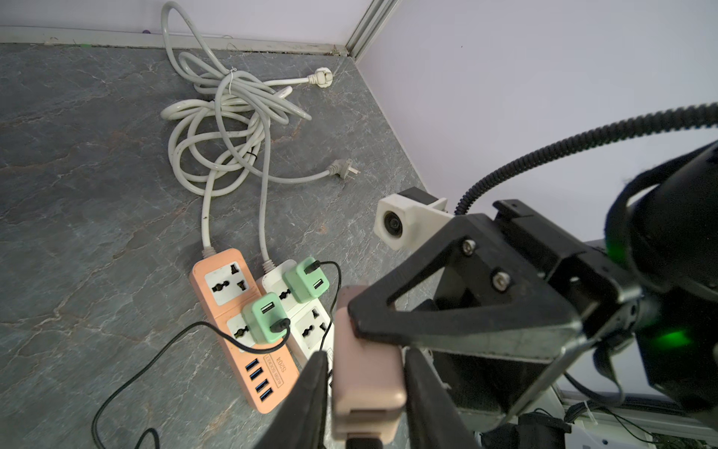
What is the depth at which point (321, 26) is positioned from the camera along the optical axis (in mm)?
535

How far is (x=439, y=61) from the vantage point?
0.55 meters

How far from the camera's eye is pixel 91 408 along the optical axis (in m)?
0.21

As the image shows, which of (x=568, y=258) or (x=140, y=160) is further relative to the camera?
(x=140, y=160)

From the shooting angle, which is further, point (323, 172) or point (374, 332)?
point (323, 172)

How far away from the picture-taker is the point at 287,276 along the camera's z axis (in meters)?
0.29

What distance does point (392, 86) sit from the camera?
0.62 meters

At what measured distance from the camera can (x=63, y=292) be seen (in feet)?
0.72

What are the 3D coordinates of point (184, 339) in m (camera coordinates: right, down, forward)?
(-0.180, 0.112, 0.256)

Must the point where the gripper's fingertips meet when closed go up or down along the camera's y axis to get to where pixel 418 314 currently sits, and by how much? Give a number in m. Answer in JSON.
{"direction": "up", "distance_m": 0.021}

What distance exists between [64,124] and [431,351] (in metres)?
0.39

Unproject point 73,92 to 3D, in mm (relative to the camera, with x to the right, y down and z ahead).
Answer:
(-309, -130, 270)

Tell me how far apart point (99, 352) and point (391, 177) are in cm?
48.3

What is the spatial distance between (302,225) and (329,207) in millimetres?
62

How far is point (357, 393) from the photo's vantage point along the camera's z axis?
7.5 cm

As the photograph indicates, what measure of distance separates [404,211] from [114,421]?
29.1 centimetres

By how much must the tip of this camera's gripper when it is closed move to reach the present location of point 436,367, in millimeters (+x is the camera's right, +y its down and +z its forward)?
(36, 16, 28)

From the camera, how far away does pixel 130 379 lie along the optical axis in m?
0.23

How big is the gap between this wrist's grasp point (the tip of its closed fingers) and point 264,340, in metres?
0.18

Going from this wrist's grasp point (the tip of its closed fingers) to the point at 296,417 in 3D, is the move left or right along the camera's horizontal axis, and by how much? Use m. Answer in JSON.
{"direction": "left", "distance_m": 0.016}

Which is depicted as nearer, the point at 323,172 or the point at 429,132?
the point at 323,172

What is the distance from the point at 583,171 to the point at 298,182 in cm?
52.5

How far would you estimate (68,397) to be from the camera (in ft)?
0.66

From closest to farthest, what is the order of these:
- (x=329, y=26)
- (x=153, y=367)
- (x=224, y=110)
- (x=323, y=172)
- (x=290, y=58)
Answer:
(x=153, y=367) → (x=224, y=110) → (x=323, y=172) → (x=290, y=58) → (x=329, y=26)

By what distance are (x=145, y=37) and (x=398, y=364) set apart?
0.48 metres

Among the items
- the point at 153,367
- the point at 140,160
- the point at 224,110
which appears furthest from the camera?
the point at 224,110

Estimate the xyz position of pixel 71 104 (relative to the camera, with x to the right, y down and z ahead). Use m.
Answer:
(-0.307, -0.116, 0.266)
